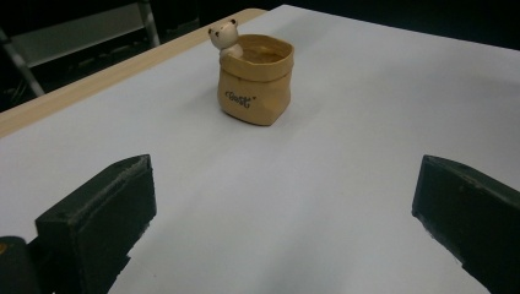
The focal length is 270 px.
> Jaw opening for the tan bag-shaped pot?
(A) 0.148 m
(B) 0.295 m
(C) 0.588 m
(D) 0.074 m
D
